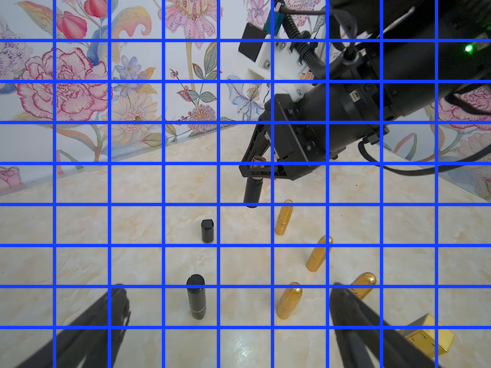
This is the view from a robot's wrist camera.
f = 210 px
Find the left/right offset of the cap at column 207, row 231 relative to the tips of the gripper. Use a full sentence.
The sideways correction needed to align the end effector with the cap at column 207, row 231 is 3 cm left.

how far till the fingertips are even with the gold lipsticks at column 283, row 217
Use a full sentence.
Along the gripper's pointing direction, the gold lipsticks at column 283, row 217 lies ahead of the fingertips by 21 cm.

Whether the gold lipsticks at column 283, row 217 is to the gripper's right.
yes

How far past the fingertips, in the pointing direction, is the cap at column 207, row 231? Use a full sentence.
Along where the gripper points, the separation between its tips and the cap at column 207, row 231 is 20 cm.

